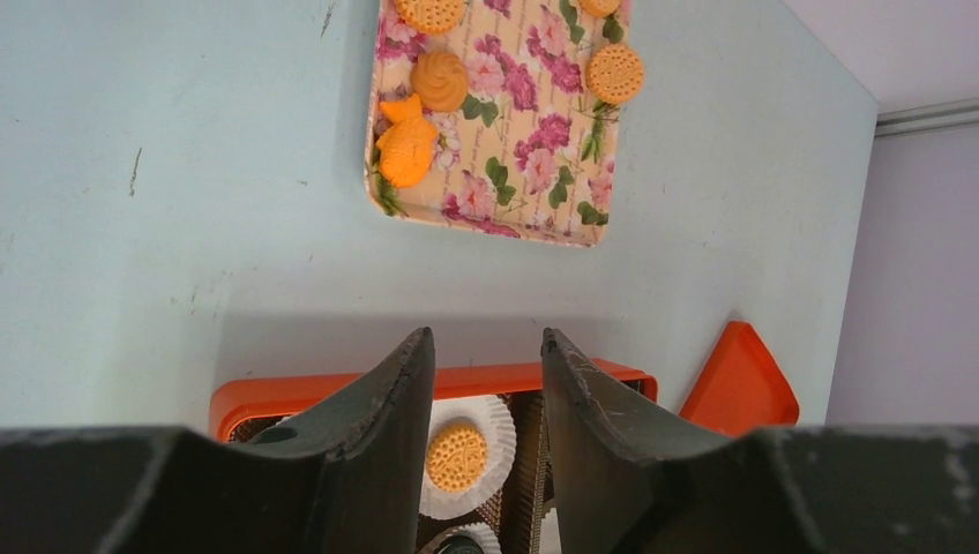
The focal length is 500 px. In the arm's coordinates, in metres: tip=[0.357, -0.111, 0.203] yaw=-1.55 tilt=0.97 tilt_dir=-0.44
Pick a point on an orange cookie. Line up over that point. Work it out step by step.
Orange cookie: at (617, 72)
Spot straight below the gripper: (319, 295)
Error right in the picture ≈ 0.235 m
Error up in the picture ≈ 0.175 m
Picture right, in the arm's axes = (cos(yaw), sin(yaw)) = (cos(-1.55), sin(-1.55)) = (0.021, -1.000)
Picture up, in the arm's axes = (-sin(yaw), cos(yaw)) = (1.000, 0.021)
Move = error right × picture right + error up × picture up = 0.235 × (0.021, -1.000) + 0.175 × (1.000, 0.021) = (0.180, -0.231) m
New position = tip + move = (0.357, -0.111) + (0.180, -0.231) = (0.537, -0.342) m
Distance to move = √(0.180² + (-0.231)²) = 0.293 m
Lined up already (within 0.02 m)? 0.293 ≥ 0.02, so no
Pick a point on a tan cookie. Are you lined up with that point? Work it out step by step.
Tan cookie: at (457, 449)
Spot straight below the gripper: (319, 295)
Error right in the picture ≈ 0.092 m
Error up in the picture ≈ -0.115 m
Picture right, in the arm's axes = (cos(yaw), sin(yaw)) = (cos(-1.55), sin(-1.55)) = (0.021, -1.000)
Picture up, in the arm's axes = (-sin(yaw), cos(yaw)) = (1.000, 0.021)
Move = error right × picture right + error up × picture up = 0.092 × (0.021, -1.000) + (-0.115) × (1.000, 0.021) = (-0.113, -0.094) m
New position = tip + move = (0.357, -0.111) + (-0.113, -0.094) = (0.244, -0.205) m
Distance to move = √((-0.113)² + (-0.094)²) = 0.147 m
Lined up (within 0.02 m)? 0.147 ≥ 0.02, so no
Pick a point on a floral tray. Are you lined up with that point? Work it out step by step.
Floral tray: at (521, 176)
Spot straight below the gripper: (319, 295)
Error right in the picture ≈ 0.152 m
Error up in the picture ≈ 0.086 m
Picture right, in the arm's axes = (cos(yaw), sin(yaw)) = (cos(-1.55), sin(-1.55)) = (0.021, -1.000)
Picture up, in the arm's axes = (-sin(yaw), cos(yaw)) = (1.000, 0.021)
Move = error right × picture right + error up × picture up = 0.152 × (0.021, -1.000) + 0.086 × (1.000, 0.021) = (0.089, -0.150) m
New position = tip + move = (0.357, -0.111) + (0.089, -0.150) = (0.446, -0.261) m
Distance to move = √(0.089² + (-0.150)²) = 0.174 m
Lined up (within 0.02 m)? 0.174 ≥ 0.02, so no
